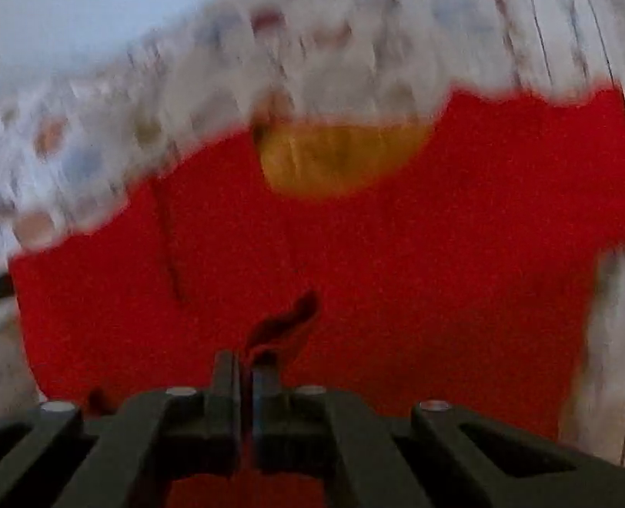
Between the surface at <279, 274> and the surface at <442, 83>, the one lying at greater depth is the surface at <442, 83>.
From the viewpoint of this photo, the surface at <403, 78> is 20.9 inches away.
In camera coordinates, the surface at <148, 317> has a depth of 14.9 inches.
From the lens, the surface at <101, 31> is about 59.3 inches away.
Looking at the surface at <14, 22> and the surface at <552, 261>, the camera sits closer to the surface at <552, 261>.
